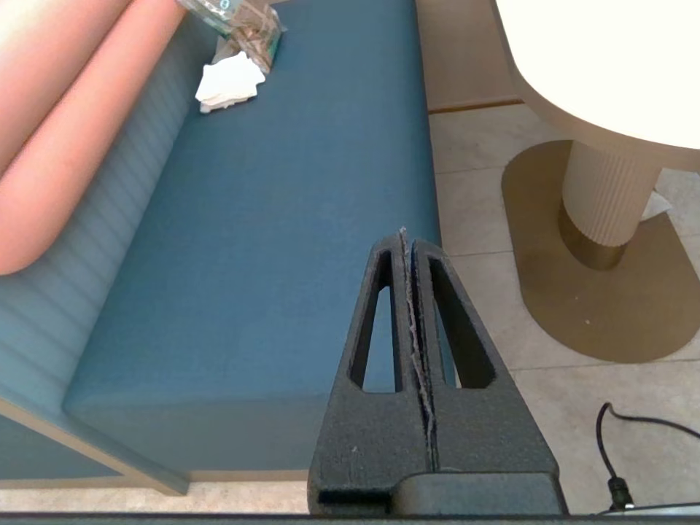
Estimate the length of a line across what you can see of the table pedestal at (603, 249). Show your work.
Physical span: about 41.2 cm
Edge pixels: (519, 279), (671, 226)
Span in pixels = sqrt((671 - 519)^2 + (279 - 226)^2) = 161 px
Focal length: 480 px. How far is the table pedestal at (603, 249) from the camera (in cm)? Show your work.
Depth = focal length * physical span / span in pixels = 480 * 41.2 / 161 = 122.8 cm
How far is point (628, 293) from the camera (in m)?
1.091
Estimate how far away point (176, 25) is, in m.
0.942
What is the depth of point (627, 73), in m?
0.400
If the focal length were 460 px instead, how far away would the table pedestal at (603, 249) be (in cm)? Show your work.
Depth = focal length * physical span / span in pixels = 460 * 41.2 / 161 = 117.7 cm
